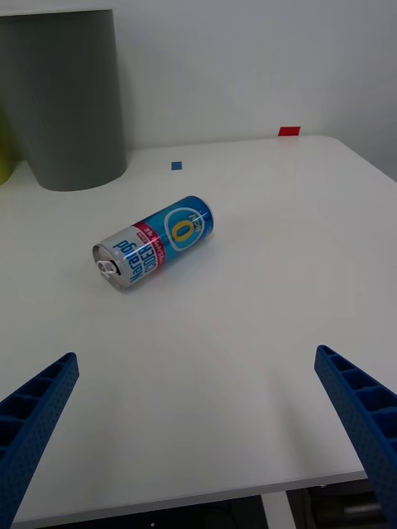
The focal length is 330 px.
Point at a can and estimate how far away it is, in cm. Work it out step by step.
Pixel: (156, 240)
Edges: (100, 272), (211, 215)
Apparent span = sqrt((211 - 100)^2 + (272 - 215)^2) = 125 px
Real span: about 13.6 cm
Depth = focal length * real span / apparent span = 330 * 13.6 / 125 = 35.9 cm
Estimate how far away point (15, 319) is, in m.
0.31
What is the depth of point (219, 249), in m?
0.38
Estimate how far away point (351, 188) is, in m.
0.49
